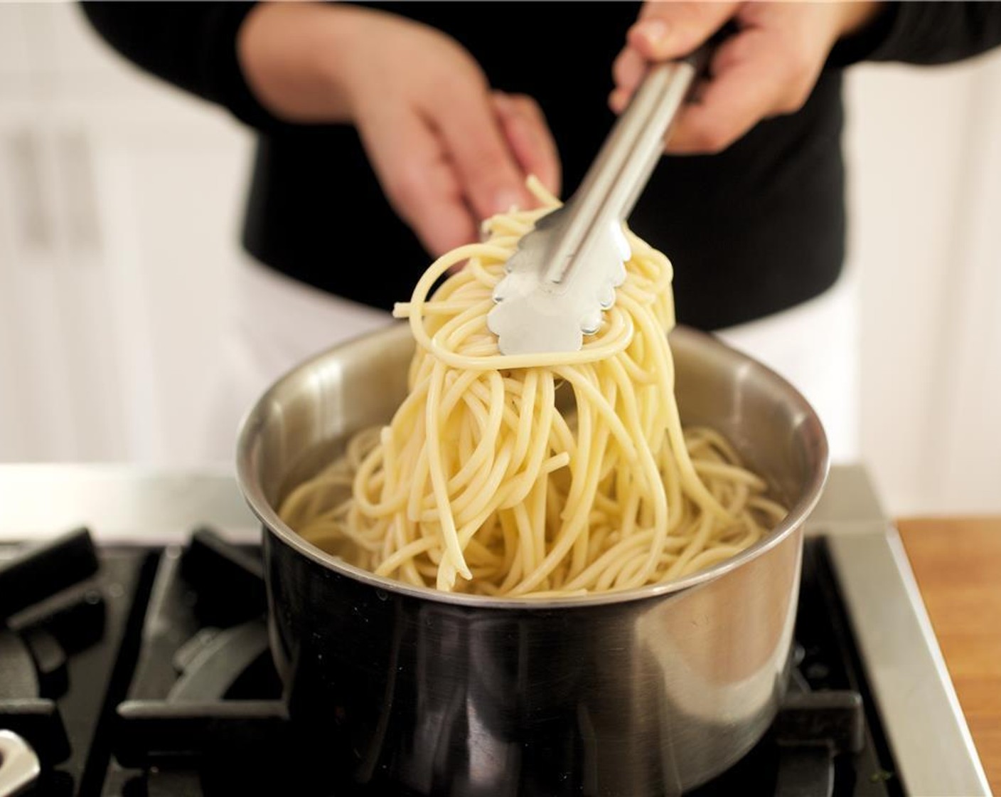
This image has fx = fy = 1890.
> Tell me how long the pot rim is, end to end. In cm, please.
18.1 cm
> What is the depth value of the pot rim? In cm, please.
57.7 cm
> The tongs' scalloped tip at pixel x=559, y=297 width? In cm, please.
4.0 cm
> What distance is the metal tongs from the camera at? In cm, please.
67.0 cm
